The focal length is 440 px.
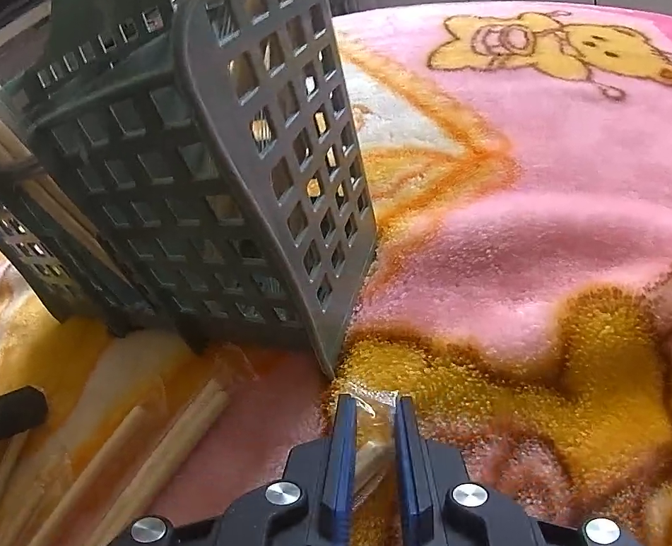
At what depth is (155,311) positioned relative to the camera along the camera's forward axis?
161mm

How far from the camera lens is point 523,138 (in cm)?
20.1

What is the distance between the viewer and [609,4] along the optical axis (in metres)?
0.908

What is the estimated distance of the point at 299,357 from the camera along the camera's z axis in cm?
14.7

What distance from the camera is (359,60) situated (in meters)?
0.327

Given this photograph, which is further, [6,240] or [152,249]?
[6,240]

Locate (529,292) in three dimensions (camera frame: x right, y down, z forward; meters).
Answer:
(0.066, 0.006, 0.137)

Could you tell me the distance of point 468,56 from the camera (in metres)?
0.288

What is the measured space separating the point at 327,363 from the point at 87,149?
9.5cm

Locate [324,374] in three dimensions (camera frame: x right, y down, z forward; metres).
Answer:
(-0.004, 0.033, 0.138)

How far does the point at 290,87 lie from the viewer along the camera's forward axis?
103 millimetres

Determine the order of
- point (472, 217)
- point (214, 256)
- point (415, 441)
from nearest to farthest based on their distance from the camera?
1. point (415, 441)
2. point (214, 256)
3. point (472, 217)

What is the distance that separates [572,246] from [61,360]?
0.236 metres

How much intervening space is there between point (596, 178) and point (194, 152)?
0.555 feet

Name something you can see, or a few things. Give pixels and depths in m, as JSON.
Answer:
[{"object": "dark grey lattice utensil holder", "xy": [209, 179], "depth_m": 0.092}]

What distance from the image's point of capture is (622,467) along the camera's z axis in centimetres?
9.2

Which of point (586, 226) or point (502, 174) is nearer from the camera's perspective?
point (586, 226)

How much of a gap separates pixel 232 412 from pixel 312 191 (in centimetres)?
7.8
